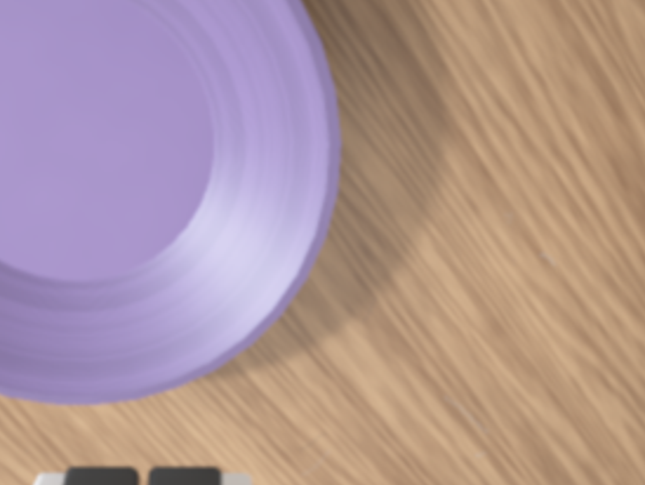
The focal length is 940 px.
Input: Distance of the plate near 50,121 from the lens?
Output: 10.1 inches
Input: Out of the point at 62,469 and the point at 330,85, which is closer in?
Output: The point at 330,85
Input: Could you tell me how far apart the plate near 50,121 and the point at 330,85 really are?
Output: 3.1 inches
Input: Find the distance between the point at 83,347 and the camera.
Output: 10.8 inches
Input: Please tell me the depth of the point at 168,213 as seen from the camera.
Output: 10.6 inches
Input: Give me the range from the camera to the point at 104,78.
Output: 10.0 inches
